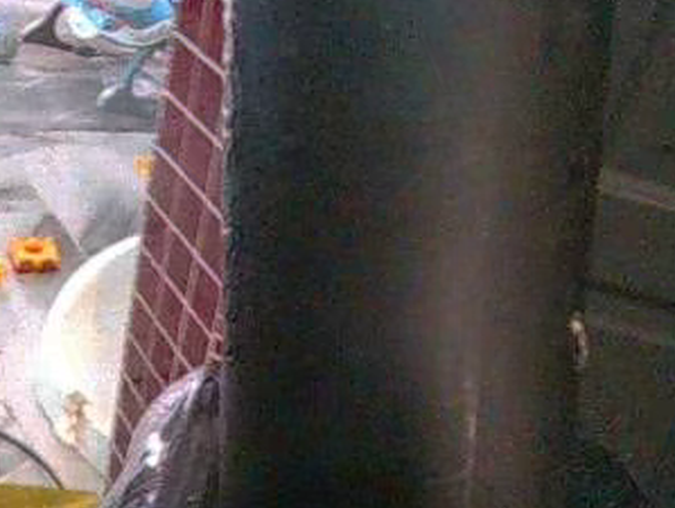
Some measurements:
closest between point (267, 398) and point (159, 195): point (267, 398)
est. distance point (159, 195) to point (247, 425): 69.7 centimeters
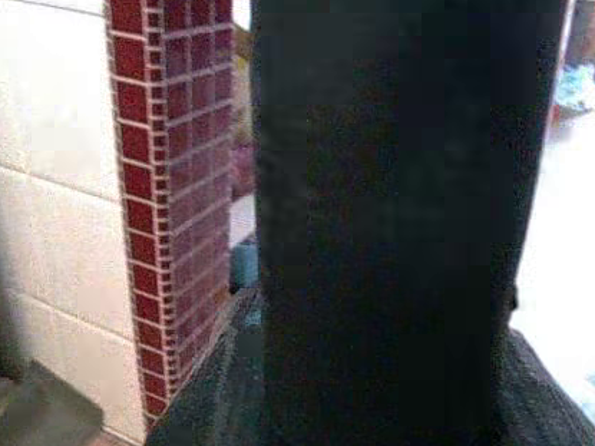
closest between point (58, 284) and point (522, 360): point (522, 360)
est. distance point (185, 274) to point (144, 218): 11.3 centimeters
